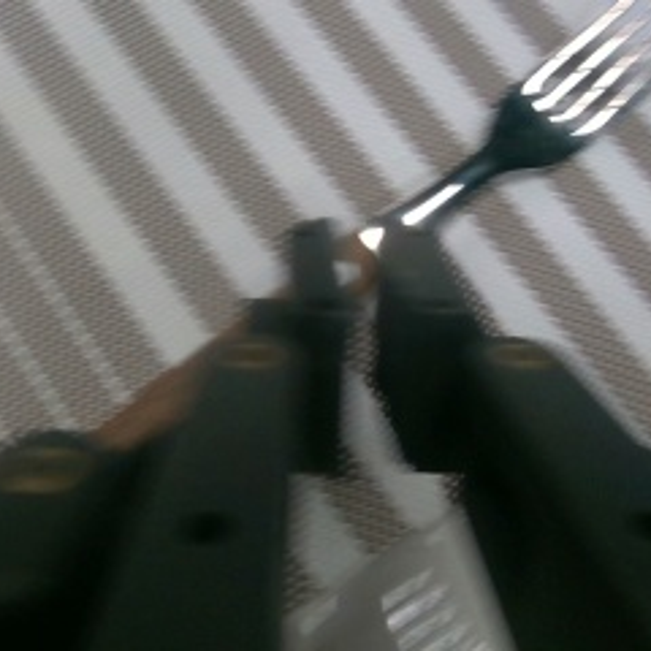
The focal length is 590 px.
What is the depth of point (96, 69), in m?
0.143
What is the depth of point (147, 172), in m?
0.138
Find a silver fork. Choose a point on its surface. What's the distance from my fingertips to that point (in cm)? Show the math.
Where the fingertips would meet: pixel (340, 300), depth ≈ 10.8 cm
Silver fork: pixel (600, 74), depth ≈ 15.4 cm
Forward = object depth - fingertip depth = 15.4 - 10.8 = 4.6 cm
Right of the fingertips ≈ 7.0 cm
Down from the fingertips ≈ -6.1 cm
Straight-line distance = √(forward² + right² + down²) = √(4.6² + 7.0² + (-6.1)²) = 10.4 cm
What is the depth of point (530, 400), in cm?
7.2
